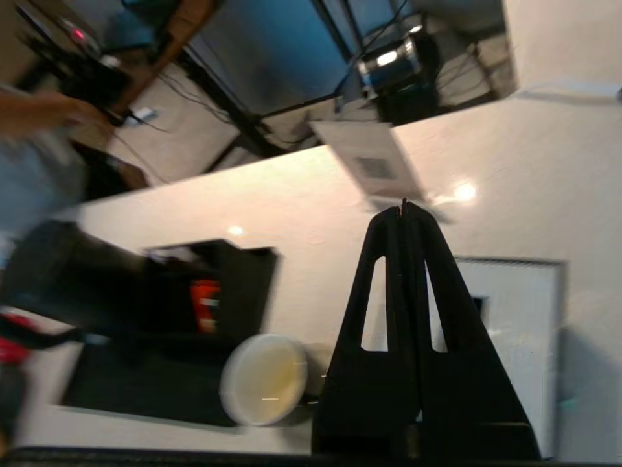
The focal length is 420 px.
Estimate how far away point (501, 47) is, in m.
1.56
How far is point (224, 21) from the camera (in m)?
1.58
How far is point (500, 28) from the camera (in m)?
1.59
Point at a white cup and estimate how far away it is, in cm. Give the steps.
Position in the image: (266, 367)
Edge pixels: (264, 334), (264, 425)
Apparent span = 425 - 334 = 91 px
Physical span ≈ 8.8 cm
Distance = focal length * physical span / apparent span = 420 * 8.8 / 91 = 40.6 cm
